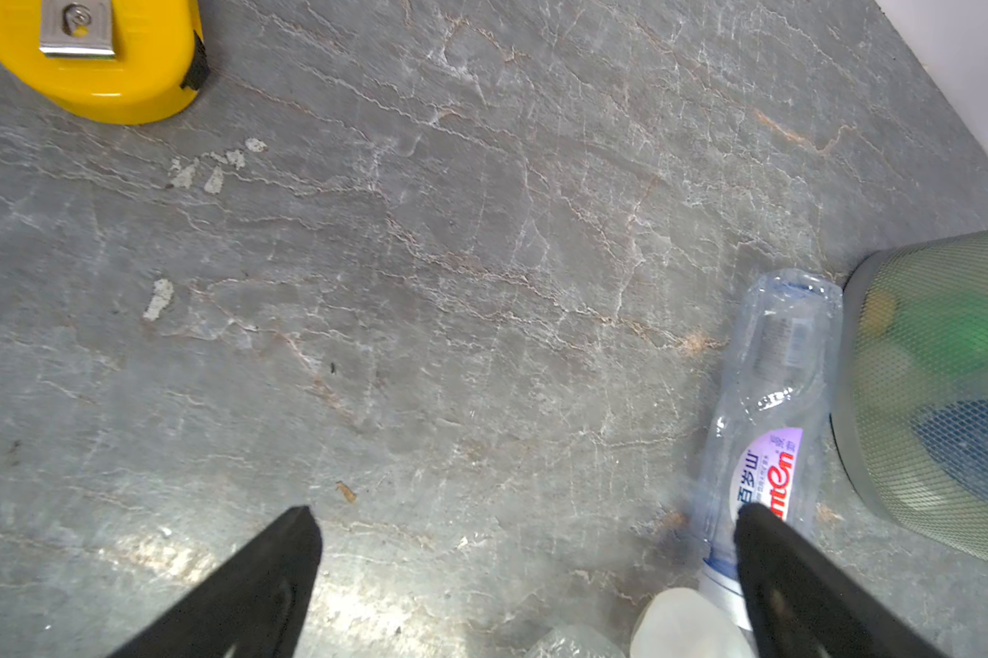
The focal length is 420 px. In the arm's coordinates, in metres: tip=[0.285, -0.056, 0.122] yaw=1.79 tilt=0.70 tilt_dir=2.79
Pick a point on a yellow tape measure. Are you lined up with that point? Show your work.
Yellow tape measure: pixel (84, 7)
Going straight down, the gripper lands at: (413, 438)
Offset right in the picture ~ -0.117 m
Offset up in the picture ~ 0.146 m
Picture right, in the arm's axes = (cos(yaw), sin(yaw)) = (cos(1.79), sin(1.79)) = (-0.217, 0.976)
Picture up, in the arm's axes = (-sin(yaw), cos(yaw)) = (-0.976, -0.217)
Move = offset right * picture right + offset up * picture up = -0.117 * (-0.217, 0.976) + 0.146 * (-0.976, -0.217) = (-0.117, -0.146) m
New position = tip + move = (0.285, -0.056) + (-0.117, -0.146) = (0.168, -0.202) m
Distance to move = sqrt((-0.117)**2 + (-0.146)**2) = 0.187 m
Lined up (within 0.02 m)? 0.187 >= 0.02, so no
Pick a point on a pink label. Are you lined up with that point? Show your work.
Pink label: pixel (761, 482)
Going straight down, the gripper lands at: (413, 438)
Offset right in the picture ~ 0.167 m
Offset up in the picture ~ -0.026 m
Picture right, in the arm's axes = (cos(yaw), sin(yaw)) = (cos(1.79), sin(1.79)) = (-0.217, 0.976)
Picture up, in the arm's axes = (-sin(yaw), cos(yaw)) = (-0.976, -0.217)
Move = offset right * picture right + offset up * picture up = 0.167 * (-0.217, 0.976) + (-0.026) * (-0.976, -0.217) = (-0.011, 0.169) m
New position = tip + move = (0.285, -0.056) + (-0.011, 0.169) = (0.274, 0.113) m
Distance to move = sqrt((-0.011)**2 + 0.169**2) = 0.169 m
Lined up (within 0.02 m)? 0.169 >= 0.02, so no
